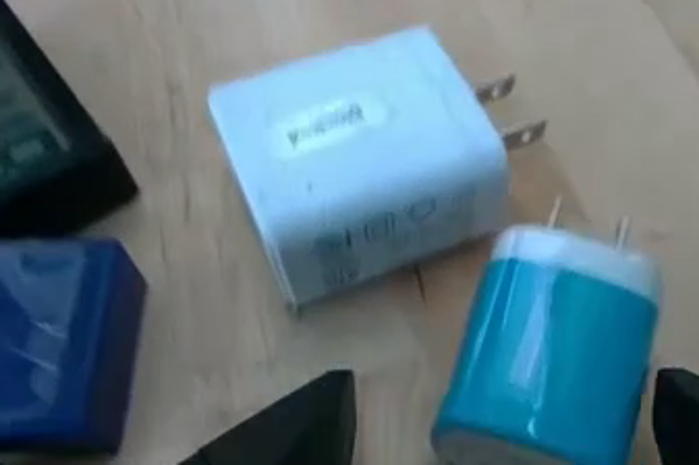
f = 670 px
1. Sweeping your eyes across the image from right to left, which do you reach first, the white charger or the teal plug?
The teal plug.
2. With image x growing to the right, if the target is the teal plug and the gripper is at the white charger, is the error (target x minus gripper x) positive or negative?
Positive.
